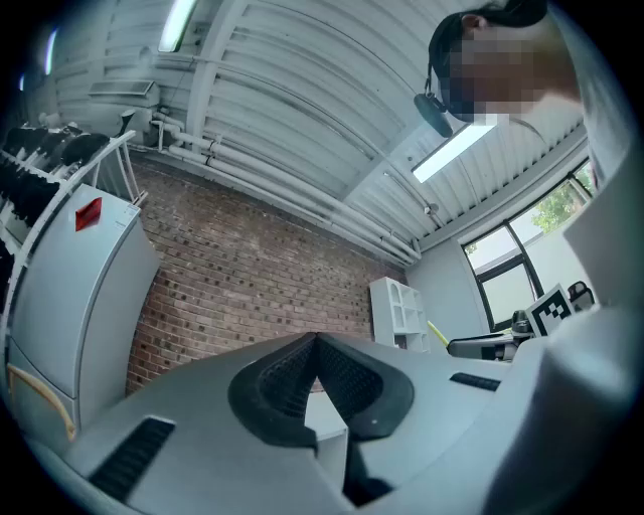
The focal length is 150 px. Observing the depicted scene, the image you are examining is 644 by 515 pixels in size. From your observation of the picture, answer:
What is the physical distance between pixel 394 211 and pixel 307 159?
1499 mm

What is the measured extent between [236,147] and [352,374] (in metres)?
2.04

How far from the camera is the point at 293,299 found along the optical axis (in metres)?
1.33

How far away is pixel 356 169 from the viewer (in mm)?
1662

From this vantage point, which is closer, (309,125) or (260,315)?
(260,315)

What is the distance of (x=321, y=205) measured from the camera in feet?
5.74

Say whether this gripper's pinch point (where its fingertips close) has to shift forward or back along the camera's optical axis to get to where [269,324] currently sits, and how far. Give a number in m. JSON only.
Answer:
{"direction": "forward", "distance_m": 1.004}

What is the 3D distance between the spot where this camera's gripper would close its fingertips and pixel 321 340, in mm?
15

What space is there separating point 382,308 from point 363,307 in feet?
0.79

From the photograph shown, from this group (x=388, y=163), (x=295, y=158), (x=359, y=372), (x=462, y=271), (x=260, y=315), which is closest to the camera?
(x=359, y=372)

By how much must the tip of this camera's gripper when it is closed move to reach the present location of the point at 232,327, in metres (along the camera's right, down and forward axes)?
(-0.647, 0.452, 0.844)

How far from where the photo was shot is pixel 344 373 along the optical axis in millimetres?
76

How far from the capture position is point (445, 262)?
223.7cm

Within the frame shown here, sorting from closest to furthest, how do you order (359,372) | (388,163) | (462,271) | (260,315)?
(359,372)
(260,315)
(388,163)
(462,271)

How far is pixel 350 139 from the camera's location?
136.2 centimetres

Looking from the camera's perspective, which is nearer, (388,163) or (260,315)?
(260,315)

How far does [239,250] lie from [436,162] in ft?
6.66

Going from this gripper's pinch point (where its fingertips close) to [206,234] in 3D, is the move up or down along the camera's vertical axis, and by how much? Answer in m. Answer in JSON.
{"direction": "up", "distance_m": 0.251}

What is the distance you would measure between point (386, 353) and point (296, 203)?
173.5 cm

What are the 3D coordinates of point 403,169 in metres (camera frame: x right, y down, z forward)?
(1.011, -1.096, 1.590)

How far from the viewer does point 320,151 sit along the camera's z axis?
1.49 meters

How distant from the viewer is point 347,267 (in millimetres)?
1944

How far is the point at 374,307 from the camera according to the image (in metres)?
1.74

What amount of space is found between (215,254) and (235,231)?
0.30m

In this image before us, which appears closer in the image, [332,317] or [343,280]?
[332,317]

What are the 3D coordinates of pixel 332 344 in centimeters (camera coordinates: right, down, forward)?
(0.7, 5.6, 8.9)

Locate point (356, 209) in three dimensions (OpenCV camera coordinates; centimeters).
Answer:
(51.9, -70.6, 213.3)
